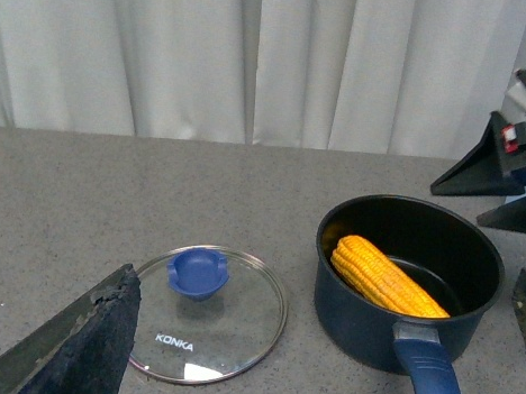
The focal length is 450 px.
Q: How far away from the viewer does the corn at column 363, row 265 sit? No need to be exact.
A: Approx. 43 centimeters.
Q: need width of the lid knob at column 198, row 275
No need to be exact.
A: Approx. 5 centimeters.
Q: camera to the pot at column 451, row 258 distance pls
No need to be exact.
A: Approx. 46 centimeters.
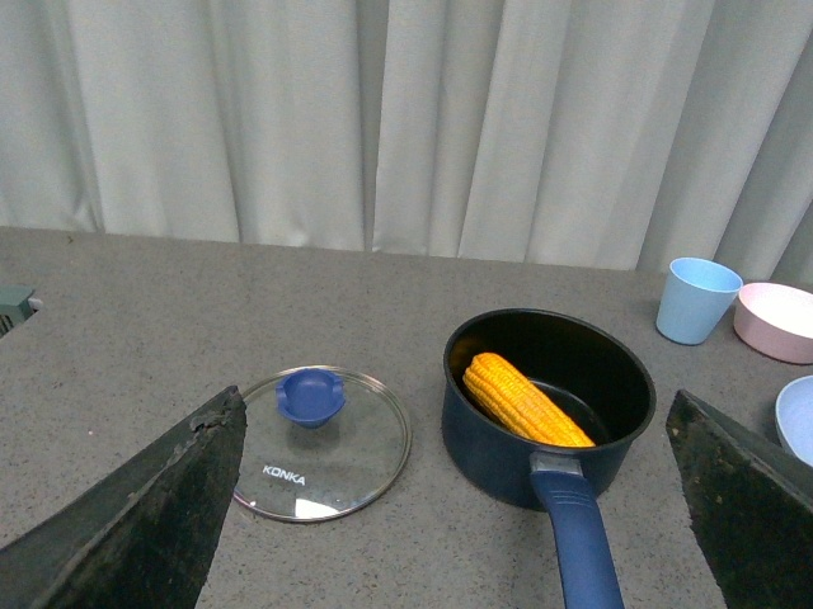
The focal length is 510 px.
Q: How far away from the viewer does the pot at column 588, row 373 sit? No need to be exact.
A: Approx. 47 centimeters.
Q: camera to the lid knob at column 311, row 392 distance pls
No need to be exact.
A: Approx. 42 centimeters.
